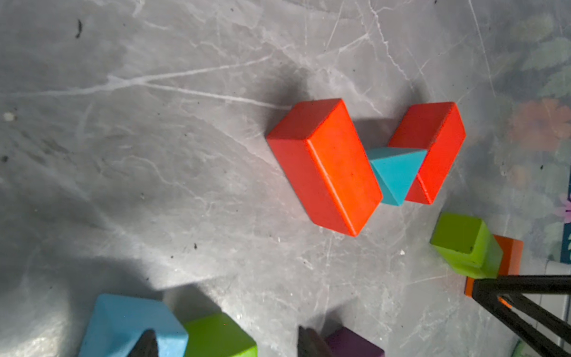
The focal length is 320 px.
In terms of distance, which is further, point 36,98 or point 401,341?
point 401,341

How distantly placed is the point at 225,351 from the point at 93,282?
0.188 feet

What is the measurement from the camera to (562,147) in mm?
513

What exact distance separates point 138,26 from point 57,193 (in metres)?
0.07

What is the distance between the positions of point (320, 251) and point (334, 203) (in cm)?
4.8

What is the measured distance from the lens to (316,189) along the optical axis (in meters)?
0.16

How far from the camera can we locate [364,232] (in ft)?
0.73

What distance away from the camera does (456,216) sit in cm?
28.7

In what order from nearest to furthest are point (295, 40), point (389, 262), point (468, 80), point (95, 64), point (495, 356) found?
point (95, 64), point (295, 40), point (389, 262), point (468, 80), point (495, 356)

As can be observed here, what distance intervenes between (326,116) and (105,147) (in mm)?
93

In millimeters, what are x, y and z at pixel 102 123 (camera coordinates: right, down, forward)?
(-68, -19, 109)

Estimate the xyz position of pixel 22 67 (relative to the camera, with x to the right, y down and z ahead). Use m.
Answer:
(-0.086, -0.034, 0.091)

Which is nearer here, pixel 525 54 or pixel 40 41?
pixel 40 41

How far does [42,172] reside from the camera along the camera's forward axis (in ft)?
0.32

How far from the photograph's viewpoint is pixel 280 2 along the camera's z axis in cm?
15.8

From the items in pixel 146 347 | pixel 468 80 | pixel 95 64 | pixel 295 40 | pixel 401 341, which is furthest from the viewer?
pixel 468 80

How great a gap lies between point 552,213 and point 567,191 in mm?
84

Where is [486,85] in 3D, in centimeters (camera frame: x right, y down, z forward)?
(18.6, -8.3, 32.8)

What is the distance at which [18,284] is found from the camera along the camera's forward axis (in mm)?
98

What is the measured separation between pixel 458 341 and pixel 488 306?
89 mm

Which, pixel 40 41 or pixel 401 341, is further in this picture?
pixel 401 341

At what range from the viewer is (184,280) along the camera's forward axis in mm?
139

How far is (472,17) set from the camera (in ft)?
0.97
